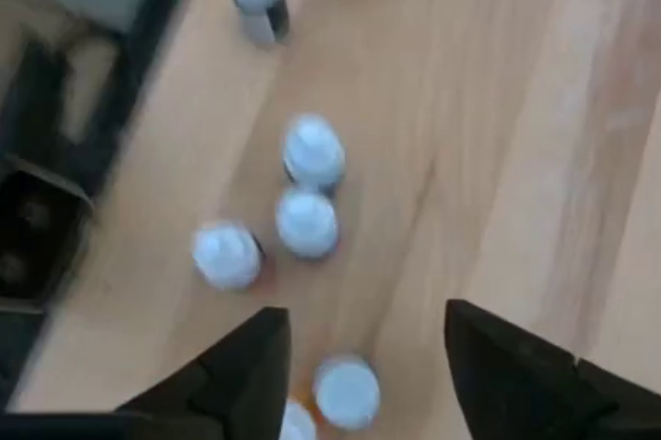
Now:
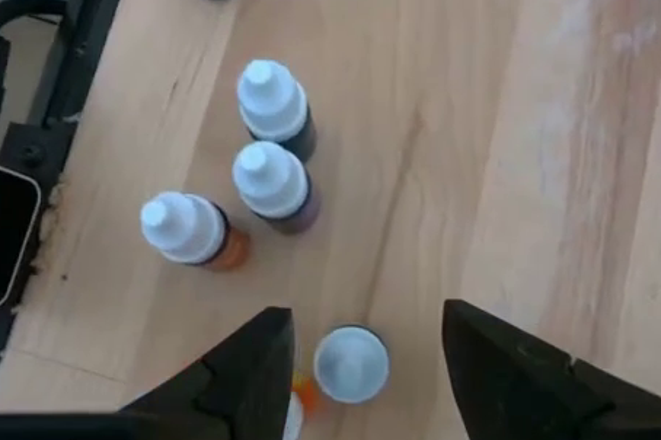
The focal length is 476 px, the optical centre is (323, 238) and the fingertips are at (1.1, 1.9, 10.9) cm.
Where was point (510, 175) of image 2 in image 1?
[508, 230]
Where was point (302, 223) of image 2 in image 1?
[324, 255]
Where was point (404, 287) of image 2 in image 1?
[408, 316]
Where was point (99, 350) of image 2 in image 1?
[126, 354]
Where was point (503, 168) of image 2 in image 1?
[503, 223]
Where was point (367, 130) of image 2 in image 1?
[387, 178]
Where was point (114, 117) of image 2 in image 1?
[158, 143]
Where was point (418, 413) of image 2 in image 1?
[413, 428]
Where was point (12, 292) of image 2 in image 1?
[54, 293]
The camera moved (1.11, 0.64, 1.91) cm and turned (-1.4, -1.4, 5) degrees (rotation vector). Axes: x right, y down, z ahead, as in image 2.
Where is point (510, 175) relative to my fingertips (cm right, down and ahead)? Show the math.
Match in image 1: (508, 230)
Lens distortion: small
Corrected for the turn = (508, 230) rotated by (1.4, 1.4, -5) degrees = (520, 201)
Disparity in y = 201 - 175 = 26 px
Pixels from centre = 201 - 238 = -37 px
Depth = (focal length * move down - pixels from centre * move ahead) / disparity = (476 * 0.64 - (-37) * 1.91) / 26 = (304.64 - (-70.67)) / 26 = 375.31 / 26 = 14.4 cm
Right of the camera = (x - centre x) * depth / focal length = (510 - 323) * 14.4 / 476 = 5.7 cm
Down from the camera = (y - centre y) * depth / focal length = (175 - 238) * 14.4 / 476 = -1.9 cm
Offset = (right, down, depth) - fingertips = (5.7, -1.9, 14.4) - (1.1, 1.9, 10.9) = (4.6, -3.8, 3.5) cm
If I closed now, would that point be between the fingertips? no
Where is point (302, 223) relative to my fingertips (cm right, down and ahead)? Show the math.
Match in image 1: (324, 255)
Lens distortion: small
Corrected for the turn = (324, 255) rotated by (1.4, 1.4, -5) degrees = (337, 243)
Disparity in x = 337 - 302 = 35 px
Pixels from centre = 337 - 323 = 14 px
Depth = (focal length * move right - pixels from centre * move ahead) / disparity = (476 * 1.11 - 14 * 1.91) / 35 = (528.36 - 26.74) / 35 = 501.62 / 35 = 14.3 cm
Right of the camera = (x - centre x) * depth / focal length = (302 - 323) * 14.3 / 476 = -0.6 cm
Down from the camera = (y - centre y) * depth / focal length = (223 - 238) * 14.3 / 476 = -0.5 cm
Offset = (right, down, depth) - fingertips = (-0.6, -0.5, 14.3) - (1.1, 1.9, 10.9) = (-1.7, -2.4, 3.4) cm
If I closed now, would that point be between the fingertips? no
